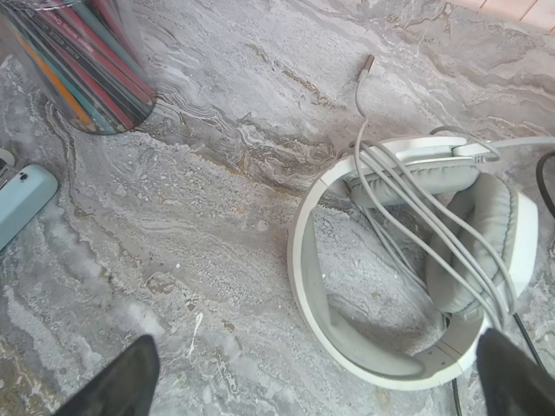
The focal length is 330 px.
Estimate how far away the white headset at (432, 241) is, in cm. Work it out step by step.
Real size: about 19.9 cm
Opposite edges: (369, 381), (480, 139)
Size in pixels = sqrt((480 - 369)^2 + (381 - 139)^2) = 266 px
Distance = focal length * real size / size in pixels = 330 * 19.9 / 266 = 24.7 cm
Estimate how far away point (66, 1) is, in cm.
19.4
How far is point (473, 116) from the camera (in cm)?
42.3
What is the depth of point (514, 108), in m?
0.45
